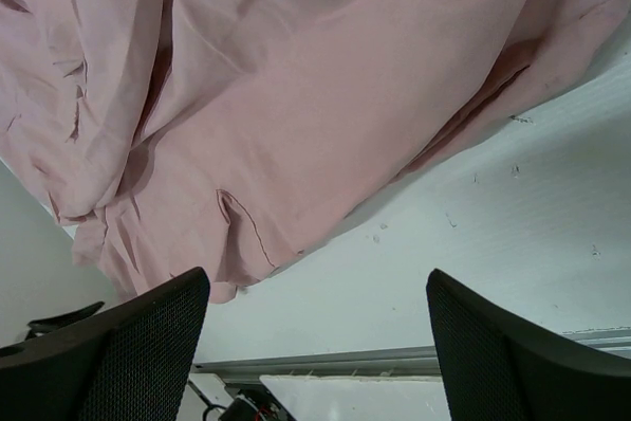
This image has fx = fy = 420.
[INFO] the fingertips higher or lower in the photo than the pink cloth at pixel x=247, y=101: Lower.
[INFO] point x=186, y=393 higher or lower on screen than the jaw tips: Lower.
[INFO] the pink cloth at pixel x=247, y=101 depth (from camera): 27.0 centimetres.
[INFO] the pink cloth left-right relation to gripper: Left.
